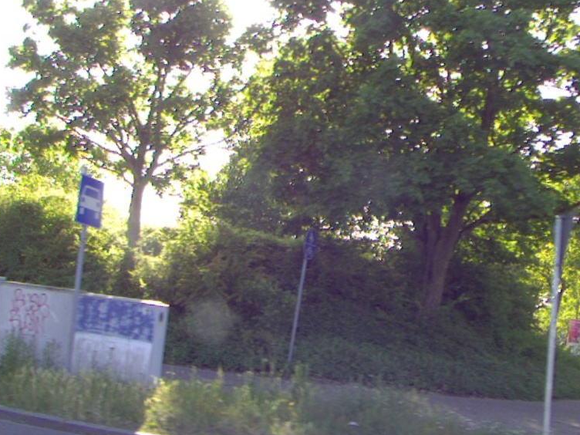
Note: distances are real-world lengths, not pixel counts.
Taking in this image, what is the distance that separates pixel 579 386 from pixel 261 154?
31.9 feet

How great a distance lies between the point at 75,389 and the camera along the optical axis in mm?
9026

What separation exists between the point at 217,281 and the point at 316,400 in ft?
19.0

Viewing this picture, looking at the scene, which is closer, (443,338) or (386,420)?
(386,420)

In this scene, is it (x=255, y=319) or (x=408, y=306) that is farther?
(x=408, y=306)

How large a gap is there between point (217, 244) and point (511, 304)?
10124 mm

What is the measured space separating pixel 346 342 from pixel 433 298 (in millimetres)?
3267

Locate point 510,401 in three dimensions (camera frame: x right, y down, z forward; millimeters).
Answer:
(4702, 3763, 15802)

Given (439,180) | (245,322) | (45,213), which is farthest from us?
(45,213)

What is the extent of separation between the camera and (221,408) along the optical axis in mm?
9247

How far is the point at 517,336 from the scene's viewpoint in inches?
824

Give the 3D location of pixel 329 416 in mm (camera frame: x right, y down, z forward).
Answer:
(511, 2422, 9448)

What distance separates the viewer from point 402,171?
14.0 m

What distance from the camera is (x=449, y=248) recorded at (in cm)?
1853

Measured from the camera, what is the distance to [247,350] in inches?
594

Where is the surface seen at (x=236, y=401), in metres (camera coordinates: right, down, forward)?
(-0.70, 2.33, 9.81)

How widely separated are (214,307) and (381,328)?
4.05 metres

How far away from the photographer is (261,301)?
17022 millimetres

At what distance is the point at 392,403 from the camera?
10.1 m

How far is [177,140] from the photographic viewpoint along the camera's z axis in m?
18.6

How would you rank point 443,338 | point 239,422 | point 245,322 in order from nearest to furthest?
point 239,422 → point 245,322 → point 443,338

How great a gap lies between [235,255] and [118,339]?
657cm

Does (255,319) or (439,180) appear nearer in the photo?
(439,180)
